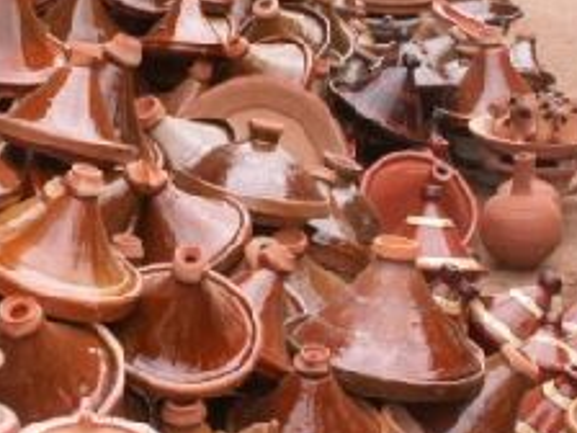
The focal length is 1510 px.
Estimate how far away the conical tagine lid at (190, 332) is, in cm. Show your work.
Opposite edges: (188, 246), (188, 400)
Physical size ≈ 28.4 cm
Size in pixels = 400 - 246 = 154 px
Distance from the camera = focal length * physical size / size in pixels = 1510 * 28.4 / 154 = 278.5 cm
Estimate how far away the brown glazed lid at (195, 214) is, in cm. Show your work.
Opposite edges: (135, 218), (249, 217)
Physical size ≈ 24.0 cm
Size in pixels = sqrt((249 - 135)^2 + (218 - 217)^2) = 114 px
Distance from the camera = focal length * physical size / size in pixels = 1510 * 24.0 / 114 = 317.9 cm
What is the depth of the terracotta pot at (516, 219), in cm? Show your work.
Opposite edges: (521, 151), (521, 271)
Physical size ≈ 35.2 cm
Size in pixels = 271 - 151 = 120 px
Distance from the camera = focal length * physical size / size in pixels = 1510 * 35.2 / 120 = 442.9 cm
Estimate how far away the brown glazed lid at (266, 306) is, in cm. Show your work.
Opposite edges: (270, 237), (264, 375)
Physical size ≈ 28.0 cm
Size in pixels = sqrt((270 - 264)^2 + (375 - 237)^2) = 138 px
Distance from the camera = focal length * physical size / size in pixels = 1510 * 28.0 / 138 = 306.4 cm
